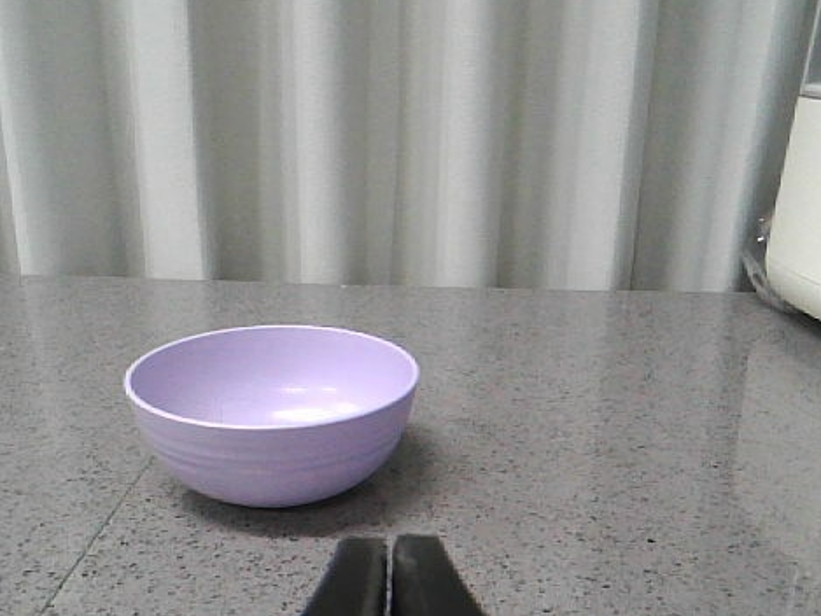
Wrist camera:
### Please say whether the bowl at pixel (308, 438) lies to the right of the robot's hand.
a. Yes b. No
b

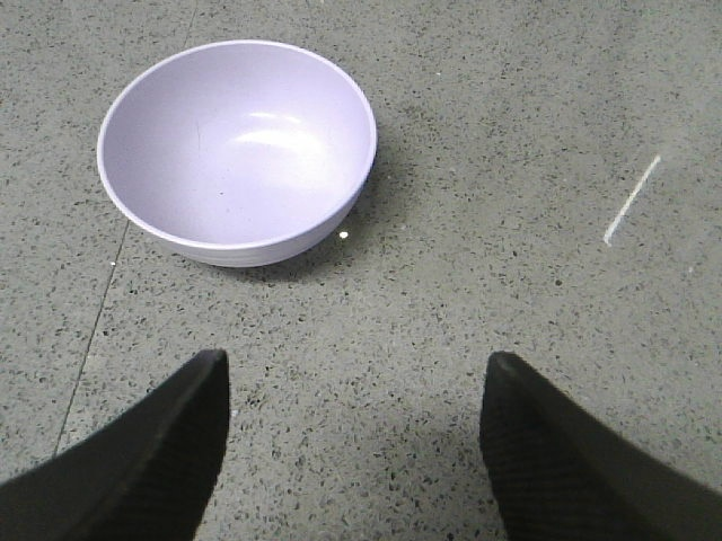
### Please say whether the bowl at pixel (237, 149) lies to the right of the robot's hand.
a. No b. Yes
a

